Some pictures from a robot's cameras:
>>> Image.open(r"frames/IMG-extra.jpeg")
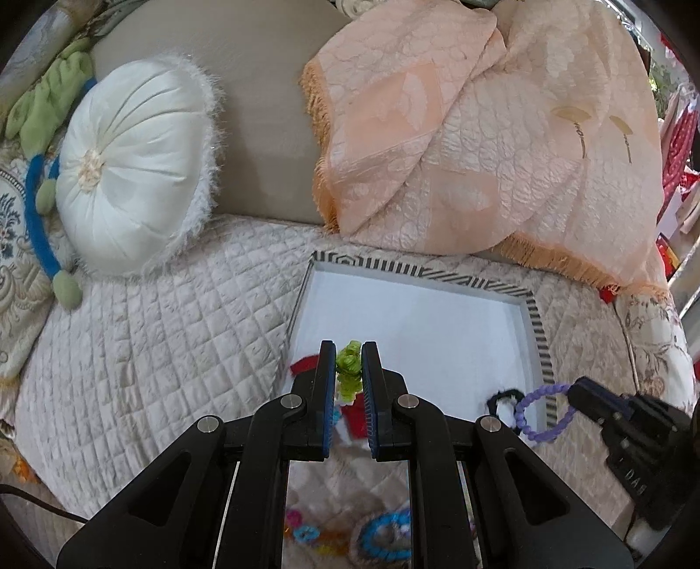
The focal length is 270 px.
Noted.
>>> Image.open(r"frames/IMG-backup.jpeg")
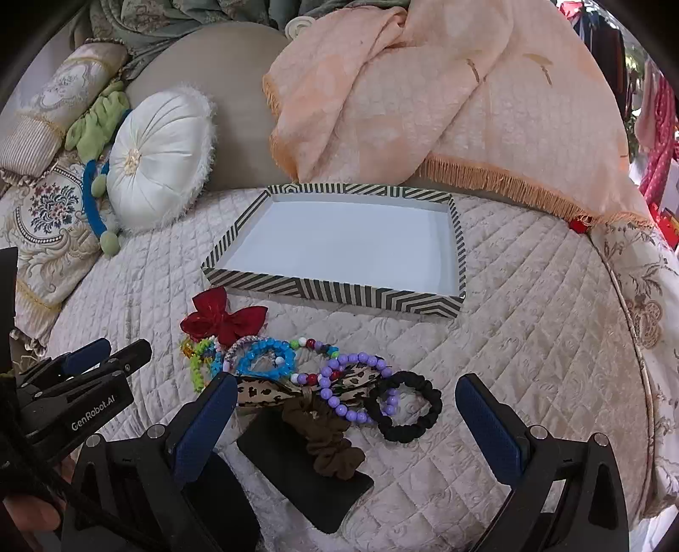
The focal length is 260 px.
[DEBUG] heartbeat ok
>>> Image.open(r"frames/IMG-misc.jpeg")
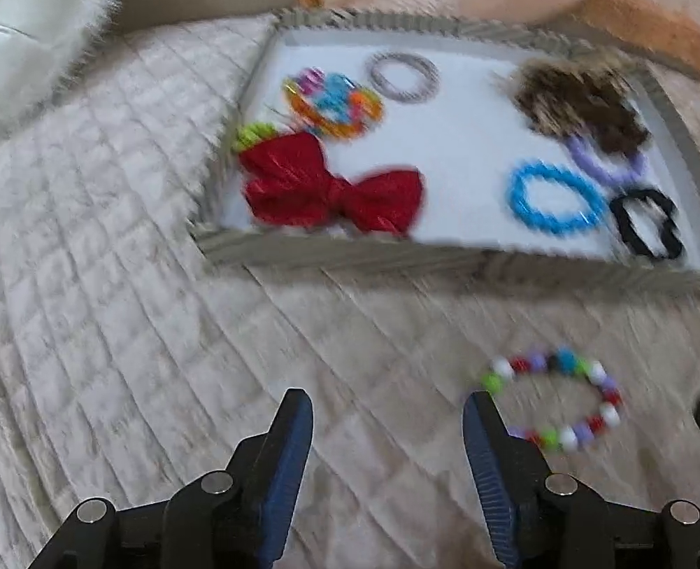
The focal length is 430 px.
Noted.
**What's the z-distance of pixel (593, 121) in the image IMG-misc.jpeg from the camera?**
10.3 inches.

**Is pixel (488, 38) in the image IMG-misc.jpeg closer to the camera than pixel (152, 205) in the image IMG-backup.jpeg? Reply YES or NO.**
YES.

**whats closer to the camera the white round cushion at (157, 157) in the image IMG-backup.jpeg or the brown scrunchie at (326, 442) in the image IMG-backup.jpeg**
The brown scrunchie.

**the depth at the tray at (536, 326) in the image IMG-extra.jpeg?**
12.2 inches.

